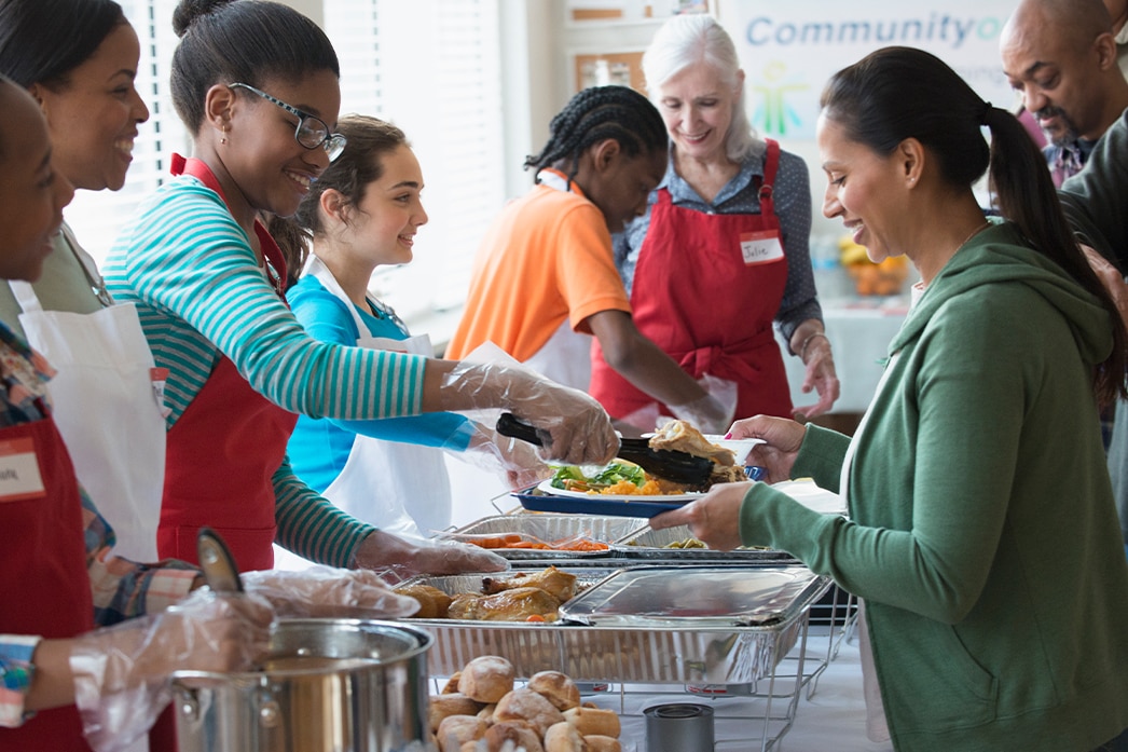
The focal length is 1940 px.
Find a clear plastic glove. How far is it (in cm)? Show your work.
Position in the image: (538, 409)
Edge pixels: (450, 370), (617, 445)
Span in the image = sqrt((617 - 450)**2 + (445 - 370)**2) = 183 px
Actual span ~ 23.8 cm
Distance from the camera = focal length * actual span / span in the image = 1940 * 23.8 / 183 = 252.3 cm
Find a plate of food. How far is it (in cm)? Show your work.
Position in the image: (634, 481)
Edge pixels: (523, 506), (756, 440)
Span in the image = sqrt((756 - 523)**2 + (506 - 440)**2) = 242 px
Actual span ~ 35.2 cm
Distance from the camera = focal length * actual span / span in the image = 1940 * 35.2 / 242 = 282.2 cm
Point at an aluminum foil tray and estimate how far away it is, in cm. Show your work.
Position in the image: (615, 641)
Edge pixels: (409, 621), (787, 648)
Span in the image = sqrt((787 - 409)**2 + (648 - 621)**2) = 379 px
Actual span ~ 46.4 cm
Distance from the camera = focal length * actual span / span in the image = 1940 * 46.4 / 379 = 237.5 cm
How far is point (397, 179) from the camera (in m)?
3.33
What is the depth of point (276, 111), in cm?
253.2
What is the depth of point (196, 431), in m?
2.55
